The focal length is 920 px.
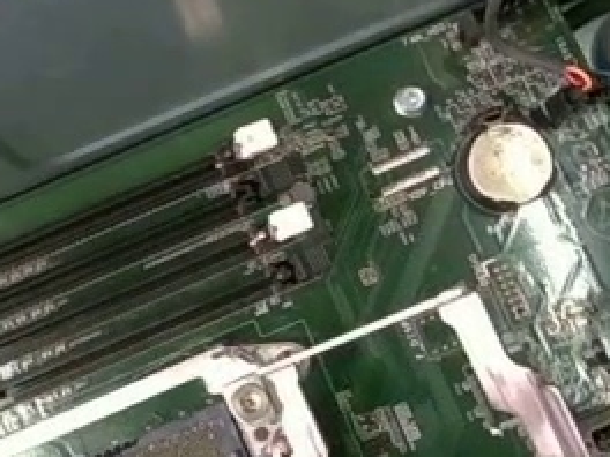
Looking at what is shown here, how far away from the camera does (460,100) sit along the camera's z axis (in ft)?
0.75

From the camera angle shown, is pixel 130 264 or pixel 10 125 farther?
pixel 130 264

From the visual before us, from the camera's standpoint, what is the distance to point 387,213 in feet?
0.73

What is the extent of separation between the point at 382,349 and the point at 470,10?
0.09m

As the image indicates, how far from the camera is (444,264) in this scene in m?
0.22

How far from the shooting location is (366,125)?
22.6cm

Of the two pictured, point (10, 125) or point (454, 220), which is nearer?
point (10, 125)

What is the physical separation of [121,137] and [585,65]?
11.5 centimetres

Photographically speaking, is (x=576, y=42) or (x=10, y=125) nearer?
(x=10, y=125)

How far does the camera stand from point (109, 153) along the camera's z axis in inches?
8.62

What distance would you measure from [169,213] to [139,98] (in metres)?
0.03

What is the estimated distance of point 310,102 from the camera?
22.6 centimetres

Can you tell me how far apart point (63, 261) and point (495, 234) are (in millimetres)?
104

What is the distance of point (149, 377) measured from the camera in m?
0.21

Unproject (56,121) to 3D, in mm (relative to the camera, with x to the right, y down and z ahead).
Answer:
(-51, -22, 186)

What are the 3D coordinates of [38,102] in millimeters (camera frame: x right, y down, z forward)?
(-51, -24, 171)

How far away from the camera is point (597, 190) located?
0.23 m

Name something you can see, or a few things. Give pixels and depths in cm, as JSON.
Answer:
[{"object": "thin locking lever", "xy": [380, 326], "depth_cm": 21.9}, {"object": "cpu cover", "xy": [544, 421], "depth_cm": 22.0}]
